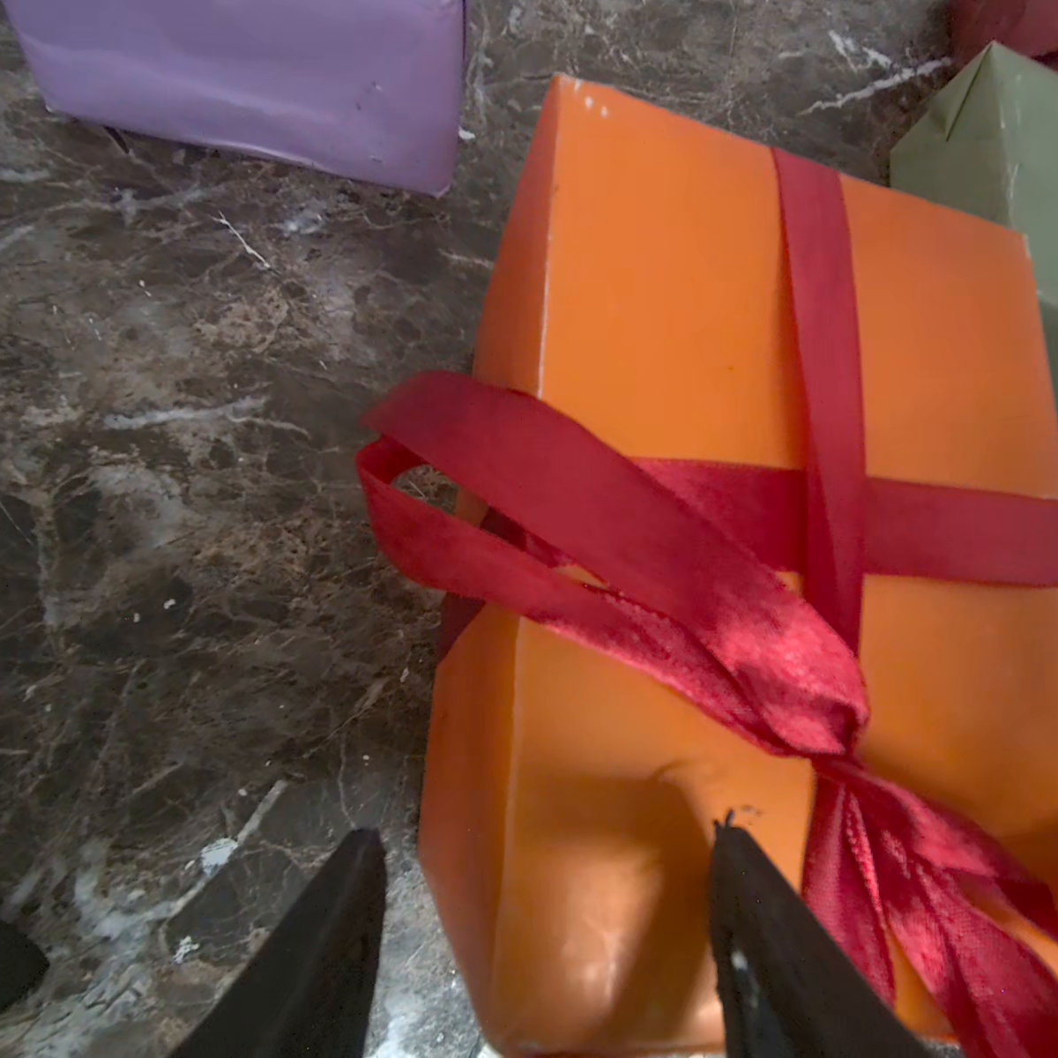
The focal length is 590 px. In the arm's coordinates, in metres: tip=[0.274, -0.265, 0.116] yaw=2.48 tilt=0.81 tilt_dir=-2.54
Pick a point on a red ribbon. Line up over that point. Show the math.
Red ribbon: pixel (689, 611)
Spot straight below the gripper: (543, 863)
Error right in the picture ≈ 0.019 m
Error up in the picture ≈ 0.036 m
Picture right, in the arm's axes = (cos(yaw), sin(yaw)) = (cos(2.48), sin(2.48)) = (-0.789, 0.614)
Picture up, in the arm's axes = (-sin(yaw), cos(yaw)) = (-0.614, -0.789)
Move = error right × picture right + error up × picture up = 0.019 × (-0.789, 0.614) + 0.036 × (-0.614, -0.789) = (-0.037, -0.017) m
Goal = tip + move = (0.274, -0.265) + (-0.037, -0.017) = (0.237, -0.282) m
Distance to move = √((-0.037)² + (-0.017)²) = 0.041 m
Lined up to begin with (within 0.02 m)? 0.041 ≥ 0.02, so no
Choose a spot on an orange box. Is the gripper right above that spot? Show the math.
Orange box: pixel (583, 777)
Spot straight below the gripper: (543, 863)
Error right in the picture ≈ 0.004 m
Error up in the picture ≈ 0.012 m
Picture right, in the arm's axes = (cos(yaw), sin(yaw)) = (cos(2.48), sin(2.48)) = (-0.789, 0.614)
Picture up, in the arm's axes = (-sin(yaw), cos(yaw)) = (-0.614, -0.789)
Move = error right × picture right + error up × picture up = 0.004 × (-0.789, 0.614) + 0.012 × (-0.614, -0.789) = (-0.011, -0.007) m
Goal = tip + move = (0.274, -0.265) + (-0.011, -0.007) = (0.263, -0.272) m
Distance to move = √((-0.011)² + (-0.007)²) = 0.013 m
Lined up (within 0.02 m)? 0.013 < 0.02, so yes
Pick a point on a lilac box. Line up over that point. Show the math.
Lilac box: pixel (313, 82)
Spot straight below the gripper: (543, 863)
Error right in the picture ≈ -0.059 m
Error up in the picture ≈ 0.208 m
Picture right, in the arm's axes = (cos(yaw), sin(yaw)) = (cos(2.48), sin(2.48)) = (-0.789, 0.614)
Picture up, in the arm's axes = (-sin(yaw), cos(yaw)) = (-0.614, -0.789)
Move = error right × picture right + error up × picture up = -0.059 × (-0.789, 0.614) + 0.208 × (-0.614, -0.789) = (-0.081, -0.200) m
Goal = tip + move = (0.274, -0.265) + (-0.081, -0.200) = (0.193, -0.465) m
Distance to move = √((-0.081)² + (-0.200)²) = 0.216 m
Lined up to begin with (within 0.02 m)? 0.216 ≥ 0.02, so no
